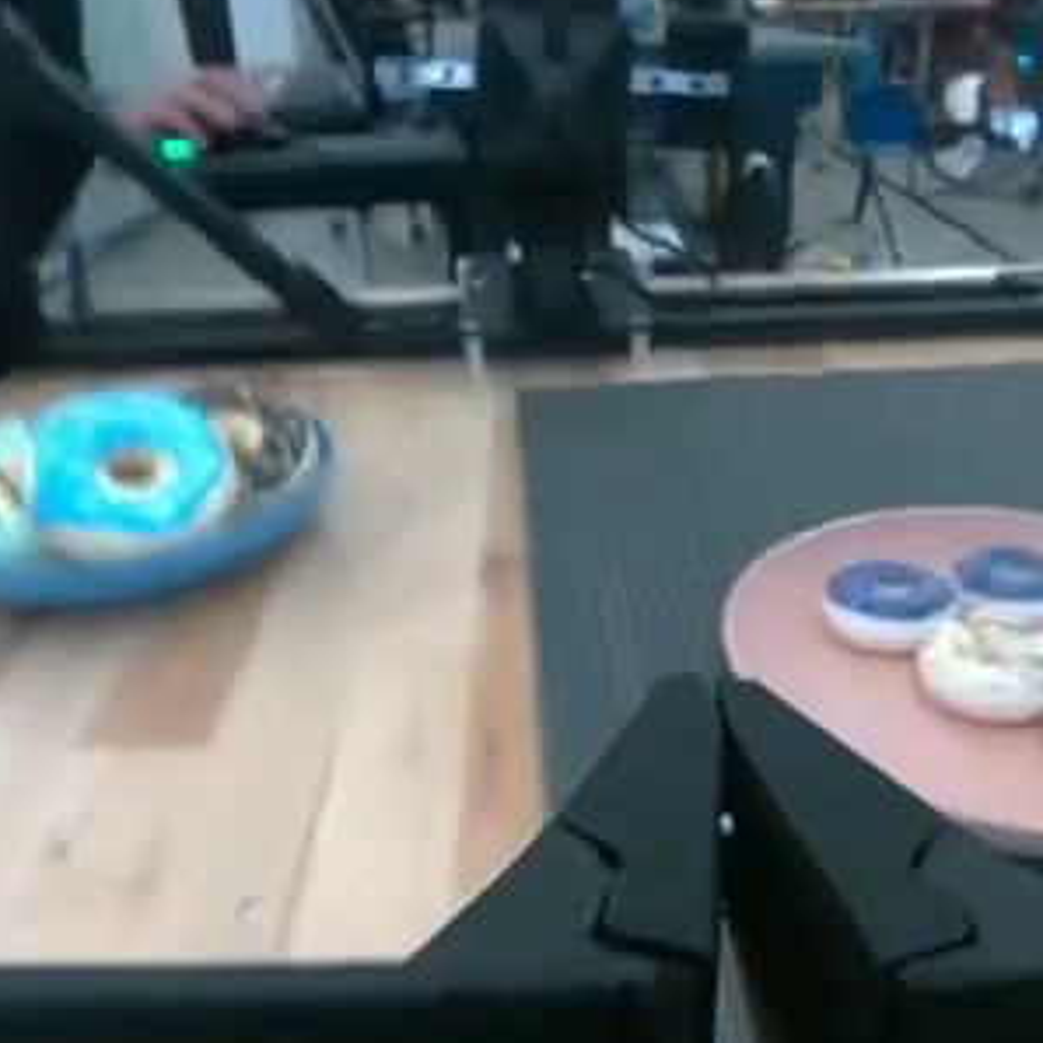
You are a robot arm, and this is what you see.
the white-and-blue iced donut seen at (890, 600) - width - 1.8 inches
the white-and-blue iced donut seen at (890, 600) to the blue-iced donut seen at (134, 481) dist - 11.9 inches
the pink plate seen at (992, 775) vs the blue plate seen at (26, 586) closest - The pink plate
